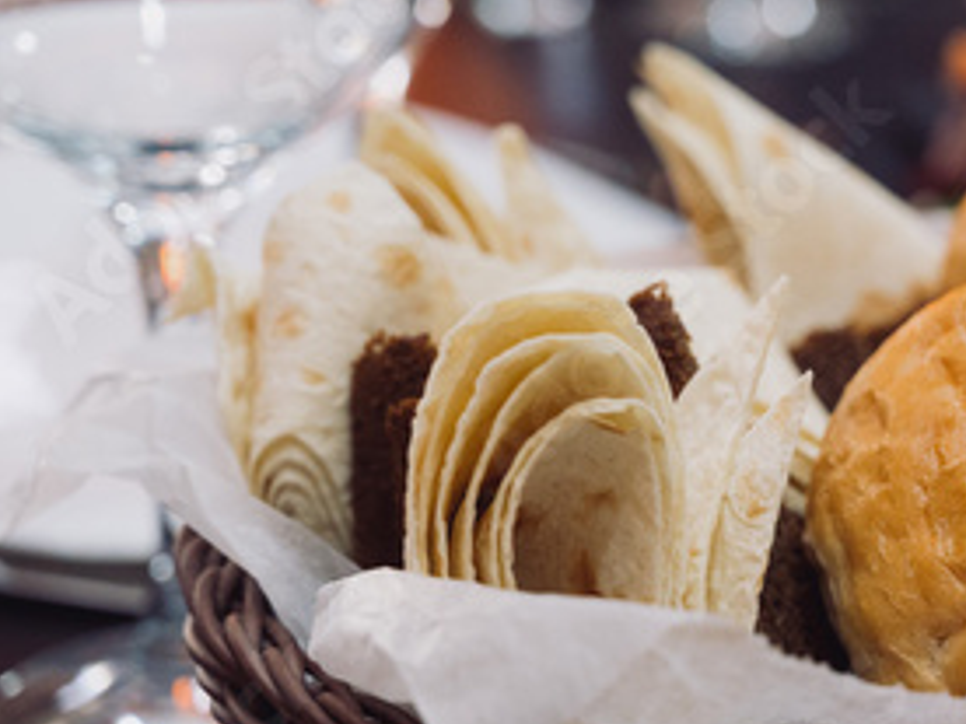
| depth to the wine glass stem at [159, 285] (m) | 0.525 |
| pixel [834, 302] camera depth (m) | 0.539 |
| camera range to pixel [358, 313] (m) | 0.466 |
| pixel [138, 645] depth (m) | 0.520 |
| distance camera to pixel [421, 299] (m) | 0.472 |
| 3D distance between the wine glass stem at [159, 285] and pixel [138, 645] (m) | 0.067 |
